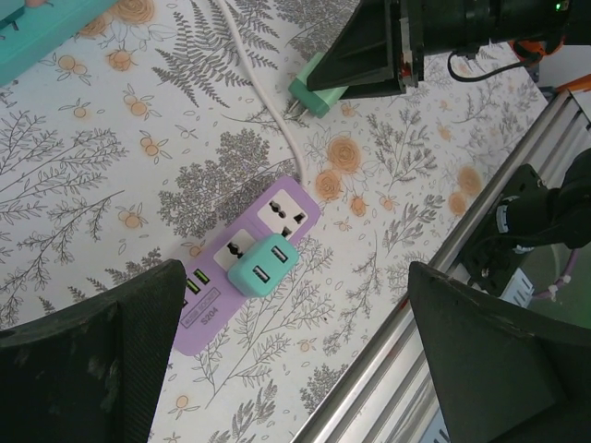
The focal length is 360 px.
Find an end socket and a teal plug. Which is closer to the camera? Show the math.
End socket: pixel (289, 215), depth: about 30.1 cm
Teal plug: pixel (261, 265), depth: about 23.3 cm
Compare the depths: 23.3 < 30.1
Closer to the camera: teal plug
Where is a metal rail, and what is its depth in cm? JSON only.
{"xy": [454, 244], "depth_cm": 41.5}
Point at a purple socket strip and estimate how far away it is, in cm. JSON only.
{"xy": [206, 310], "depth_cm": 25.8}
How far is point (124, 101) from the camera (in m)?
0.295
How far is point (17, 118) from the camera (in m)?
0.260
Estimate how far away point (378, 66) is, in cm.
29.9
